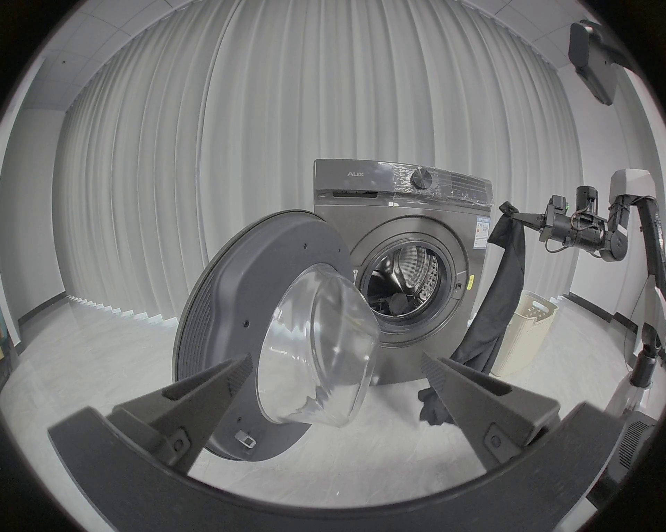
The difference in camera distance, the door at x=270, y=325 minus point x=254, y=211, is -0.638 meters.
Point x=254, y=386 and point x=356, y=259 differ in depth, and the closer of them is point x=254, y=386.
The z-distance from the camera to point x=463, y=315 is 0.583 meters.
